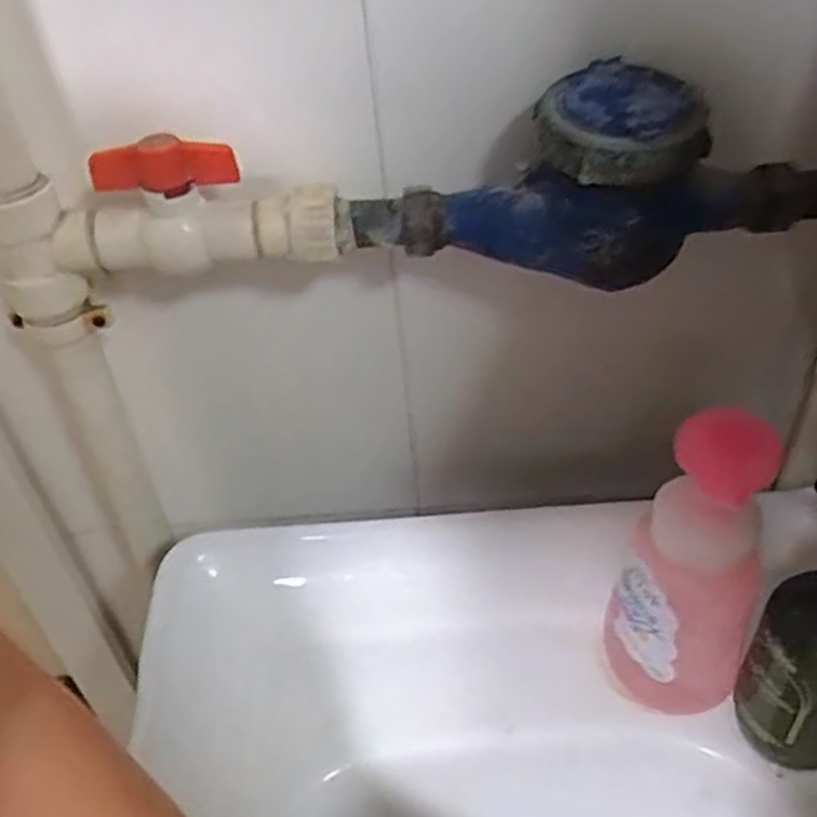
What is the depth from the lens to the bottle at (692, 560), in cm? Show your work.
Opposite edges: (733, 408), (653, 710)
True size across the view: about 15.7 cm
Size in pixels = sqrt((733 - 653)^2 + (710 - 408)^2) = 312 px
Focal length: about 860 px
Distance from the camera = focal length * true size / size in pixels = 860 * 15.7 / 312 = 43.3 cm
